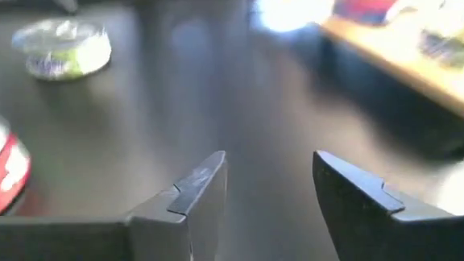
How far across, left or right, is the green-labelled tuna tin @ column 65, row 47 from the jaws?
Left: 20.1 cm

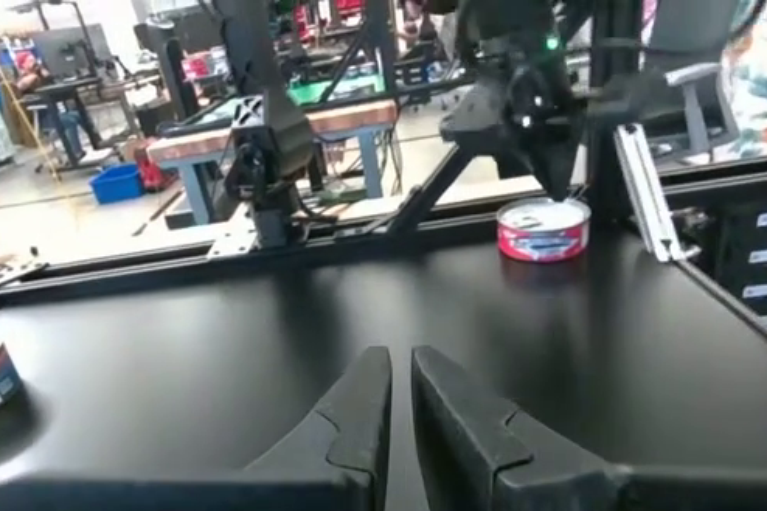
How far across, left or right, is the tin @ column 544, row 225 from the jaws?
Right: 15.8 cm

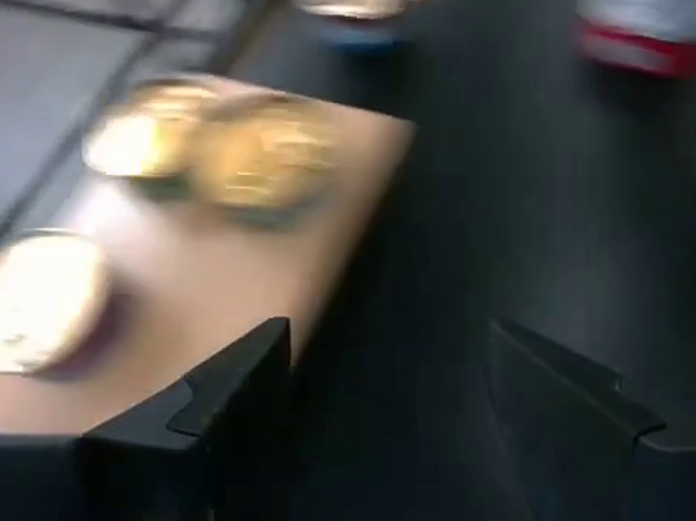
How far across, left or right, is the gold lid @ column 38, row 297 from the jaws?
Left: 18.6 cm

